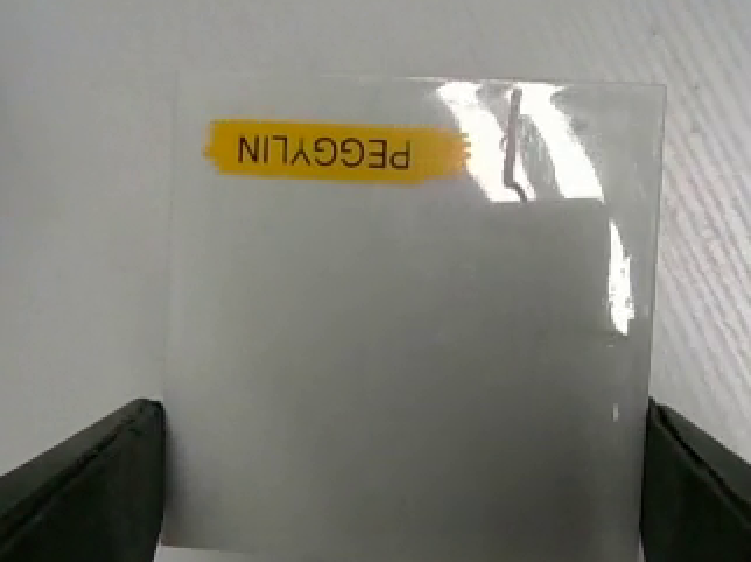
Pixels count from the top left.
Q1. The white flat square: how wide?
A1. 7.4 centimetres

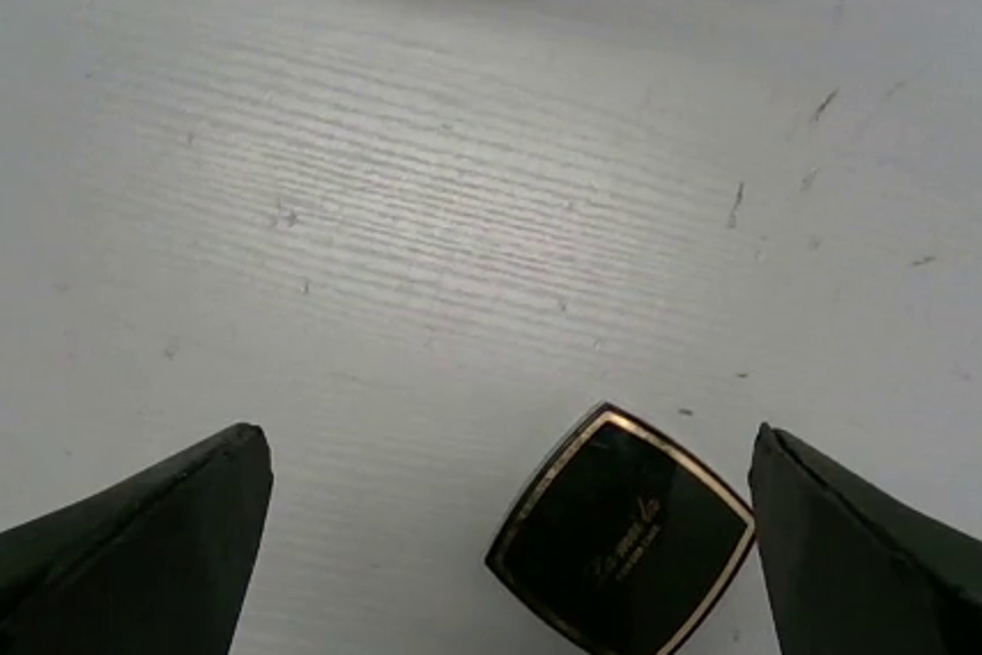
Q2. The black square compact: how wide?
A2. 6.8 centimetres

